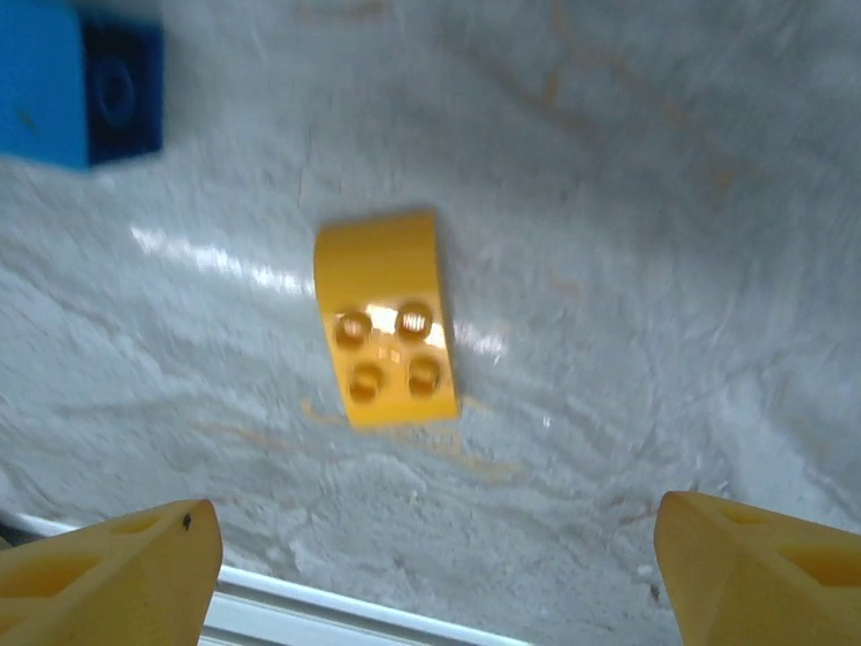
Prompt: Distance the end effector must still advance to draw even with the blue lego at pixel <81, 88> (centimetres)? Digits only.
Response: 4.5

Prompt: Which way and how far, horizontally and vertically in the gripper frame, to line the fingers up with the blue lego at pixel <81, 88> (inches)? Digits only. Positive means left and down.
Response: [+2.8, -2.8]

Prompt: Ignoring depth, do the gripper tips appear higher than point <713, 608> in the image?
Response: yes

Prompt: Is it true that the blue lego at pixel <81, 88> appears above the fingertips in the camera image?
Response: yes

